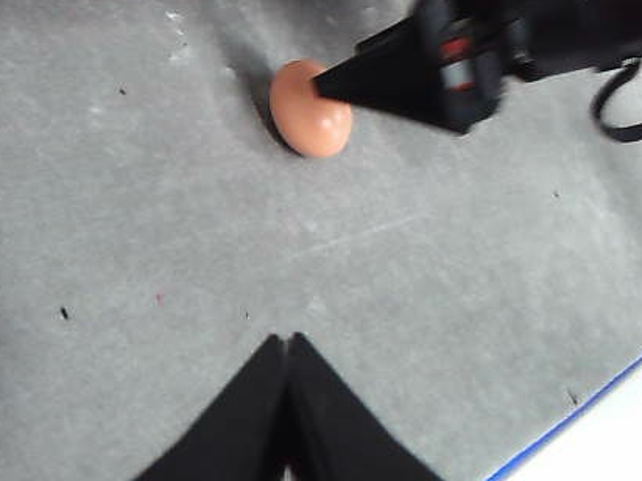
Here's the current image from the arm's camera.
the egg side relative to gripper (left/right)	Right.
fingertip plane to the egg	276 mm.
